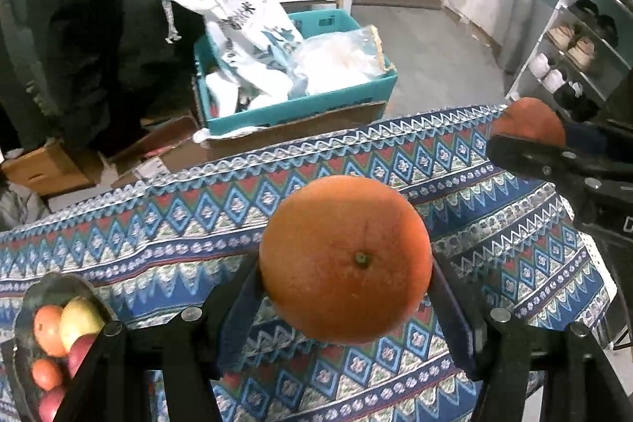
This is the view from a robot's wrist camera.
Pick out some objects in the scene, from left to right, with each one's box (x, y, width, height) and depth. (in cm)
- teal plastic bin: [195, 9, 202, 127]; 60.5 cm
- small orange fruit: [259, 176, 174, 168]; 8.5 cm
- shoe: [528, 53, 24, 27]; 90.6 cm
- shoe: [541, 69, 25, 25]; 86.0 cm
- shoe: [547, 24, 28, 27]; 76.3 cm

